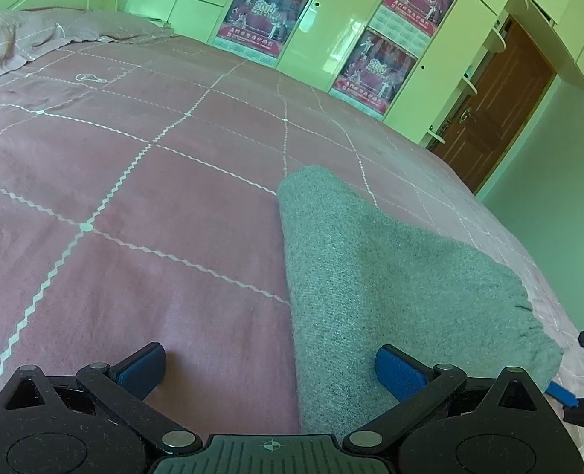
[INFO] the spot at pixel (x=448, y=452) camera range: 2.0 inches
[INFO] greater camera distance (the spot at pixel (x=17, y=122), the spot at pixel (x=240, y=17)): The spot at pixel (x=240, y=17)
[INFO] the spot at pixel (x=155, y=12) z-depth: 54.8 inches
[INFO] lens-to-spot at pixel (x=294, y=258) distance: 8.1 inches
[INFO] Distance (the spot at pixel (x=155, y=12), the spot at pixel (x=18, y=347)): 78.5 inches
[INFO] d(the spot at pixel (x=448, y=452), the spot at pixel (x=294, y=258)): 6.4 inches
[INFO] distance to the spot at pixel (x=419, y=85) minus distance to the spot at pixel (x=18, y=347): 67.4 inches
